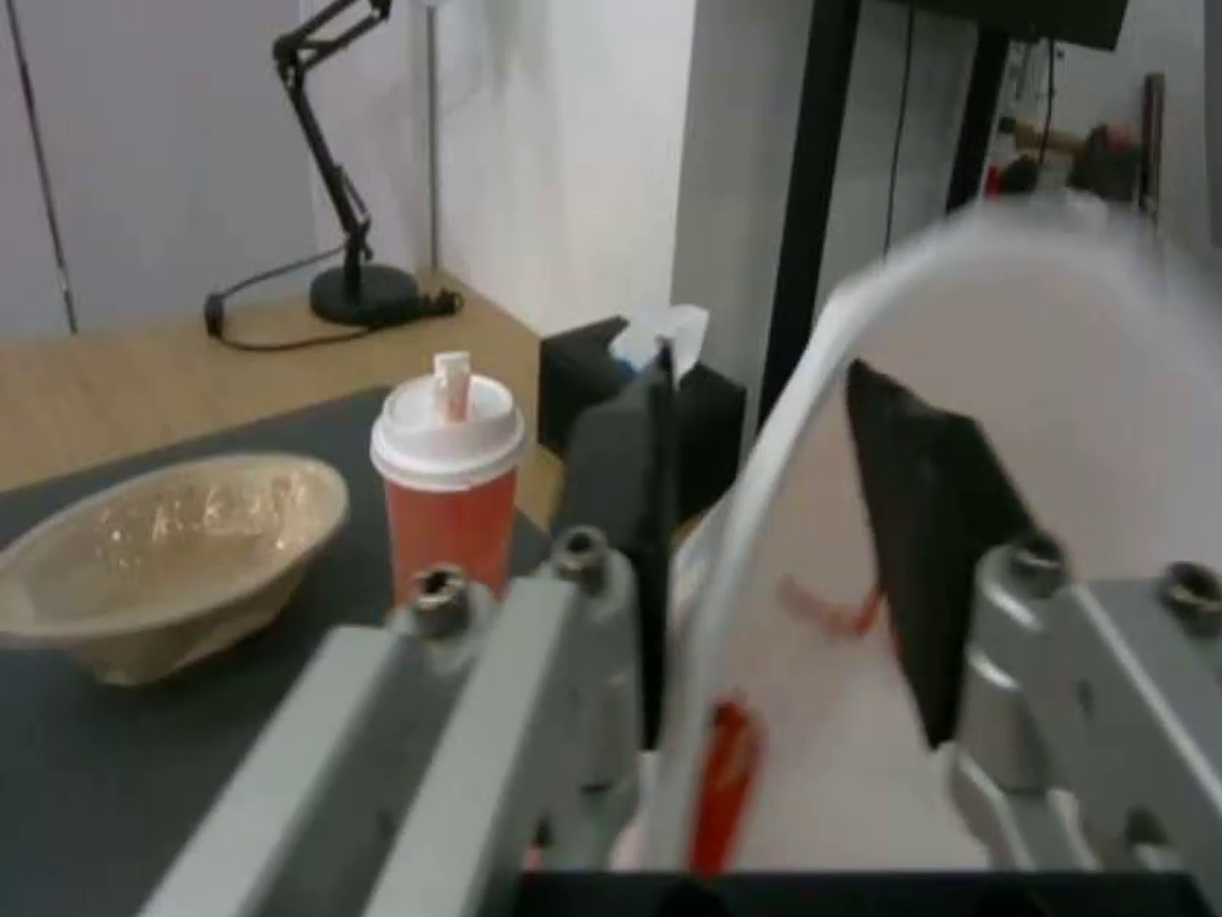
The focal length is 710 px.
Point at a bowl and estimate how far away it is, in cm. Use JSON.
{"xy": [173, 564], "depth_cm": 53.6}
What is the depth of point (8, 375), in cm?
76.9
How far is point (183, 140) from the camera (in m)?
1.196
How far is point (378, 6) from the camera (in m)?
0.878
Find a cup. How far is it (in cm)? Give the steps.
Position in the image: (450, 428)
Opposite edges: (384, 482), (516, 471)
Size in the image = √((516 − 384)² + (482 − 471)²) = 132 px
True size ≈ 7.3 cm
Depth = focal length × true size / size in the image = 710 × 7.3 / 132 = 39.3 cm
